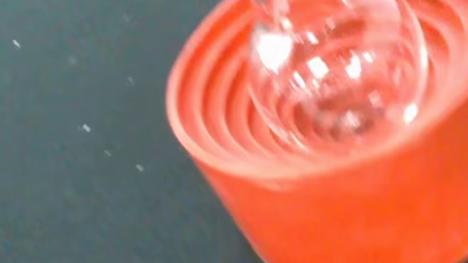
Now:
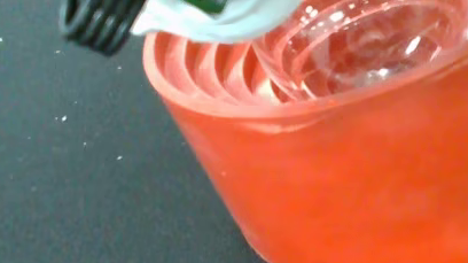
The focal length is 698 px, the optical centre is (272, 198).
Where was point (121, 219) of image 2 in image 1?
[146, 225]
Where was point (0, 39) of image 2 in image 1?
[16, 43]
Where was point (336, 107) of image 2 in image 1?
[320, 176]
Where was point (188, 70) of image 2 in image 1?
[204, 124]
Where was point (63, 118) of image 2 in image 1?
[86, 128]
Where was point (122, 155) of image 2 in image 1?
[141, 164]
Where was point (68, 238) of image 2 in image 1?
[103, 240]
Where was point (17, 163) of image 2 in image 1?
[50, 170]
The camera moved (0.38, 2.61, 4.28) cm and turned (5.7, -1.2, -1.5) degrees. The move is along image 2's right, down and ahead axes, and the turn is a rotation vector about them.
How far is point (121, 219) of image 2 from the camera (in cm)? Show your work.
Same point in image 1: (146, 225)
Lens distortion: small
Corrected for the turn = (146, 225) rotated by (-5.7, 1.2, 1.5) degrees = (158, 292)
Shift in y = 292 - 219 = 73 px
Pixels from centre = 292 - 198 = 94 px
Depth = (focal length * move down - pixels from centre * move ahead) / shift = (698 * 2.61 - 94 * 4.28) / 73 = (1821.78 - 402.32) / 73 = 1419.46 / 73 = 19.4 cm
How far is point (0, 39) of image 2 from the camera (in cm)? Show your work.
Same point in image 1: (16, 43)
Lens distortion: small
Corrected for the turn = (16, 43) rotated by (-5.7, 1.2, 1.5) degrees = (40, 109)
Shift in y = 109 - 39 = 70 px
Pixels from centre = 109 - 198 = -89 px
Depth = (focal length * move down - pixels from centre * move ahead) / shift = (698 * 2.61 - (-89) * 4.28) / 70 = (1821.78 - (-380.92)) / 70 = 2202.7 / 70 = 31.5 cm
